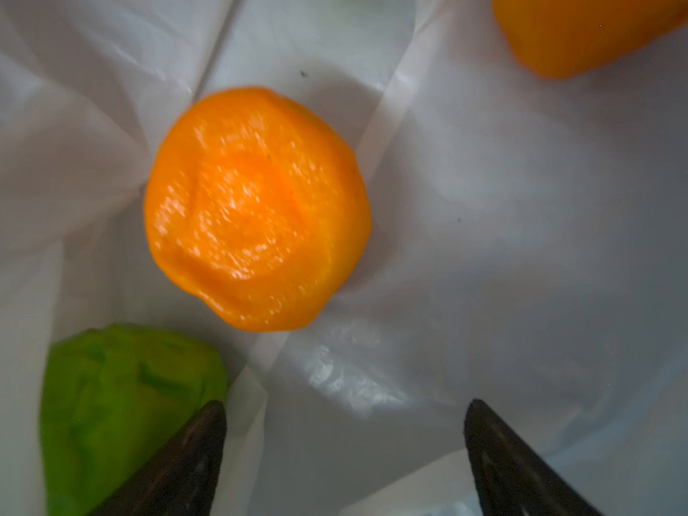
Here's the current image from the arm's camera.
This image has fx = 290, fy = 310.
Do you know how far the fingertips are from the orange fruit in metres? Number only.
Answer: 0.067
